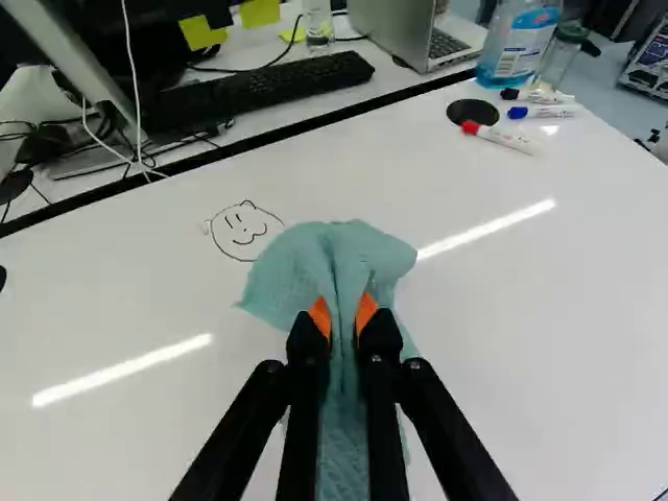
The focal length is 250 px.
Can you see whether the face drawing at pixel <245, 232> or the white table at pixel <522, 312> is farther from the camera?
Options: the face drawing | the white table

the face drawing

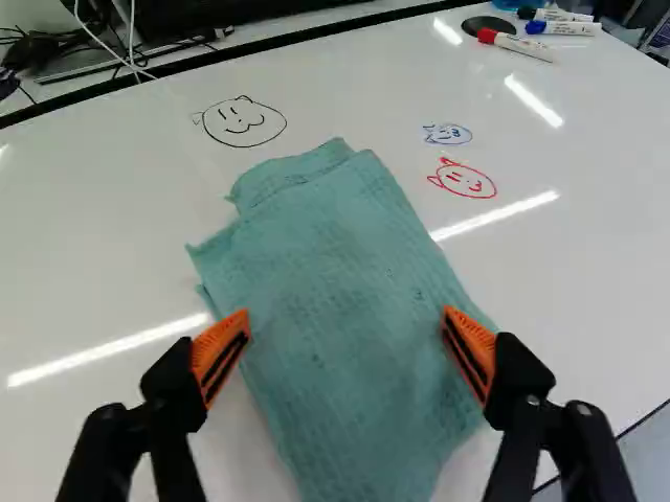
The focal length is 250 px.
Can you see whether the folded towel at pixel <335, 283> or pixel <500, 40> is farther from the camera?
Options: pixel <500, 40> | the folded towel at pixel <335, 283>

pixel <500, 40>

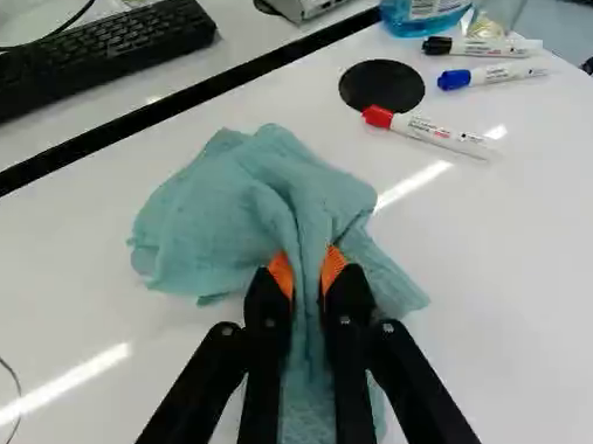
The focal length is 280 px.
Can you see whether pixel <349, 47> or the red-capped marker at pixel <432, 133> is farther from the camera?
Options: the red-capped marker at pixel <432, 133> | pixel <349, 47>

pixel <349, 47>

